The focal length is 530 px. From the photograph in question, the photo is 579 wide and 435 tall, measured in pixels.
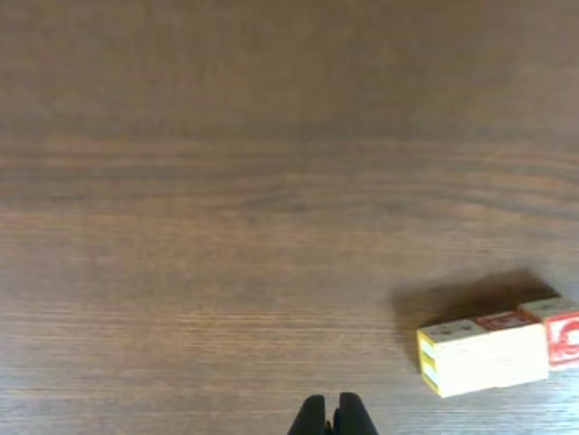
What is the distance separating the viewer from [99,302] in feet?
0.915

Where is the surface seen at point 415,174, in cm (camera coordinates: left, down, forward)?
(-6.9, -2.3, 28.7)

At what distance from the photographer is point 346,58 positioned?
28.1 centimetres

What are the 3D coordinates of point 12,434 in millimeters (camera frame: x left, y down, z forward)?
(141, 111, 279)

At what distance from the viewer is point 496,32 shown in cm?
28.6

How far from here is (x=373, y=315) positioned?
0.290 m

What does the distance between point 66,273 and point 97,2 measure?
0.439ft

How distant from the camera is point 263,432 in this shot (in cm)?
28.9

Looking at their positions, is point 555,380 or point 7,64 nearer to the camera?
point 7,64

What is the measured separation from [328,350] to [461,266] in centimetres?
8.8

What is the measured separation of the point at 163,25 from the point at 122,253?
11.6cm

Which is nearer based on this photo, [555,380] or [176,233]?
[176,233]

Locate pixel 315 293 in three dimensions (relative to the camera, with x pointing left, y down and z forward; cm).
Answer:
(-1.5, 4.1, 28.7)

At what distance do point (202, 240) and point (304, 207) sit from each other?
0.055 meters

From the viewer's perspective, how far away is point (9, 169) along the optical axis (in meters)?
0.272

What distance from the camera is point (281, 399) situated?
0.289 meters

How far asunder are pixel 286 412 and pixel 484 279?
0.439 ft

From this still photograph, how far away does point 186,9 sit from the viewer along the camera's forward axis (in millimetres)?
273

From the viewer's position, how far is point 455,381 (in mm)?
264

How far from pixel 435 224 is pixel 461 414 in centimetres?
11.3
